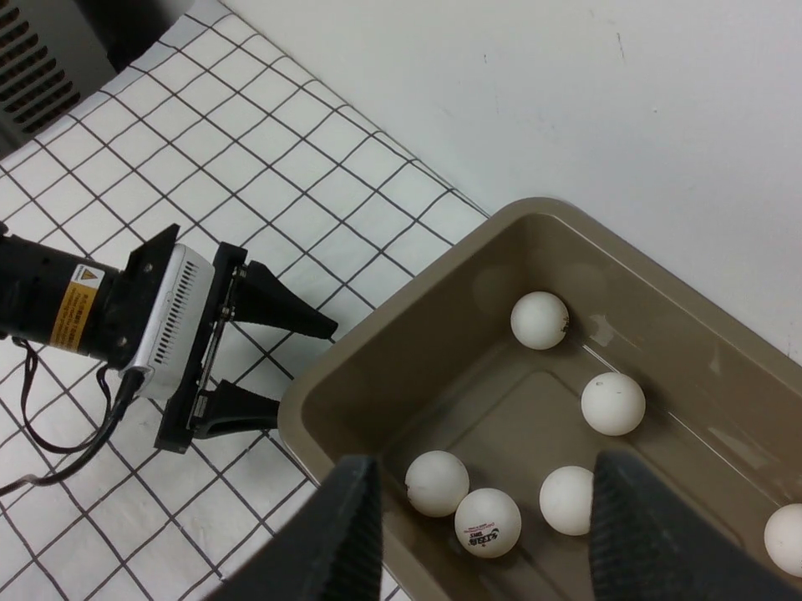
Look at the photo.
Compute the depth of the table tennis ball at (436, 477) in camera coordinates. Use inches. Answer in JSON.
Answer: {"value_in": 18}
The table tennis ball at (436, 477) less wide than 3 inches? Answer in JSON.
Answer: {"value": true}
